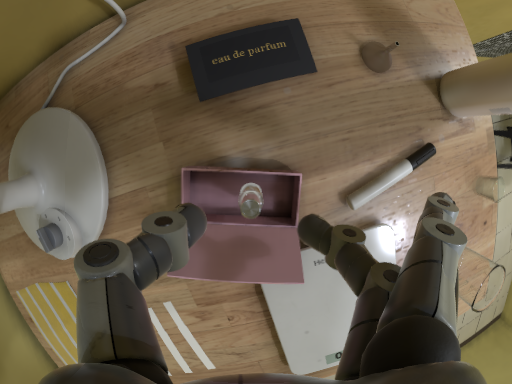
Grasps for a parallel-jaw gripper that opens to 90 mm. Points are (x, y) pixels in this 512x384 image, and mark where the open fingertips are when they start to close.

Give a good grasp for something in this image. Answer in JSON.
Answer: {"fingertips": [[386, 158], [397, 187]]}

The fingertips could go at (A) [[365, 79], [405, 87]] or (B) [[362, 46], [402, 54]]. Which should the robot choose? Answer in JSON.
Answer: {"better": "B", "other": "misses"}

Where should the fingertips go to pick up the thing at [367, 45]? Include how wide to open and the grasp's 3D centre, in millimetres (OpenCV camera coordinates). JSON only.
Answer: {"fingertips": [[361, 38], [402, 70]], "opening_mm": 60, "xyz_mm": [142, -155, 217]}

